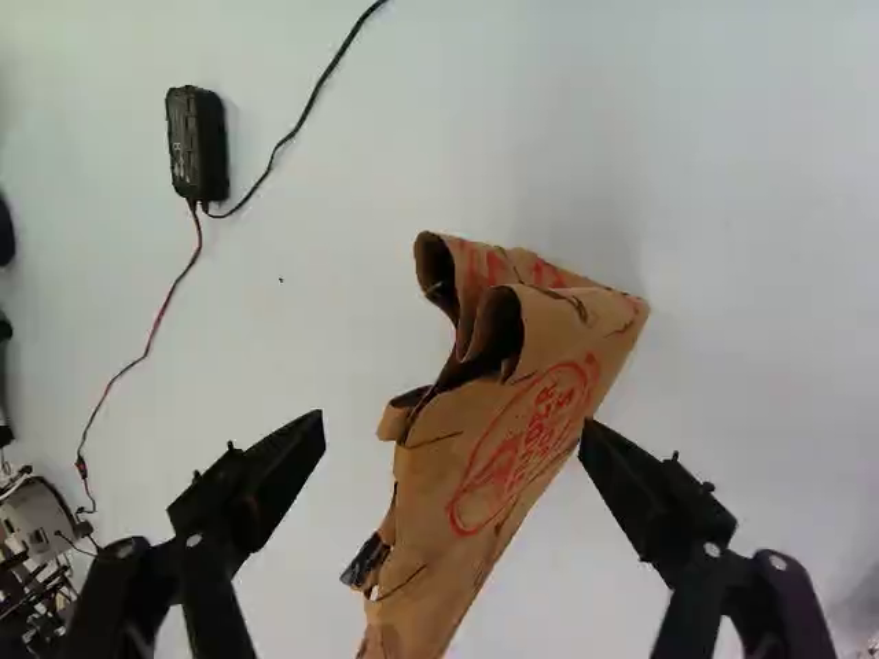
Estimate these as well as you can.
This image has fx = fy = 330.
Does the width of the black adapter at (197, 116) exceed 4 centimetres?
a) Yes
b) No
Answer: a)
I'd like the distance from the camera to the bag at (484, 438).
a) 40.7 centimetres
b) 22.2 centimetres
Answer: b)
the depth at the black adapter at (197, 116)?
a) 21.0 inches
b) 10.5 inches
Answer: a)
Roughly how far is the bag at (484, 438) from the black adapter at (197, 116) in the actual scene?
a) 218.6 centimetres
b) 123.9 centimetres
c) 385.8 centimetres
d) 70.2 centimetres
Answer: d)
